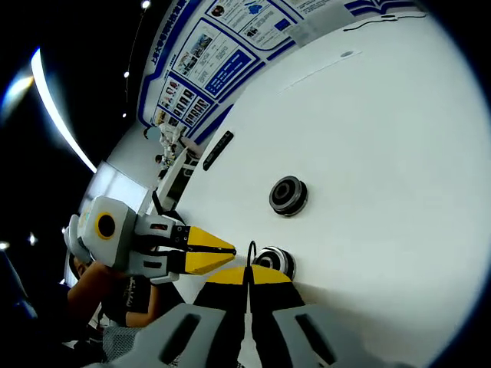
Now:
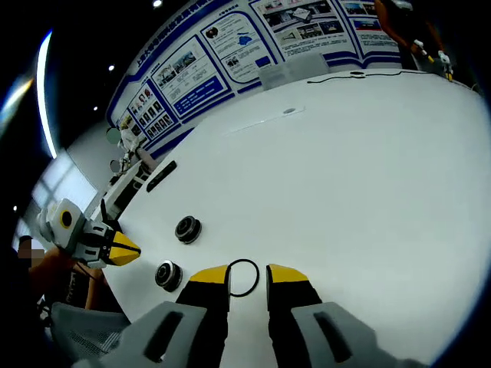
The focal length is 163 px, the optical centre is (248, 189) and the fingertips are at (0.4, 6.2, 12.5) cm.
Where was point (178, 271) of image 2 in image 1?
[290, 260]
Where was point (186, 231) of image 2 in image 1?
[289, 198]
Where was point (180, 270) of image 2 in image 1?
[292, 259]
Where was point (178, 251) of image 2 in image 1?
[278, 231]
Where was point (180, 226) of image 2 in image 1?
[278, 193]
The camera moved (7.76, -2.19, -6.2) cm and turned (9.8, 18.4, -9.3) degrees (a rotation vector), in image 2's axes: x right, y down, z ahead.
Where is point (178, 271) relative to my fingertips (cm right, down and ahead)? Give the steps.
Match in image 1: (290, 260)
Lens distortion: too large to triangulate
Estimated depth ≈ 18.3 cm
Right of the camera ≈ -9.4 cm
Down from the camera ≈ 10.8 cm
Offset = (right, down, depth) - fingertips = (-9.4, 10.8, 18.3) - (0.4, 6.2, 12.5) = (-9.8, 4.6, 5.8) cm
Is that point where the fingertips would close? no
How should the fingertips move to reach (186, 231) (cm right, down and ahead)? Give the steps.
Match in image 1: (289, 198)
Lens distortion: too large to triangulate
Estimated depth ≈ 22.2 cm
Right of the camera ≈ -9.2 cm
Down from the camera ≈ 6.1 cm
Offset = (right, down, depth) - fingertips = (-9.2, 6.1, 22.2) - (0.4, 6.2, 12.5) = (-9.6, -0.1, 9.7) cm
Is that point where the fingertips would close? no
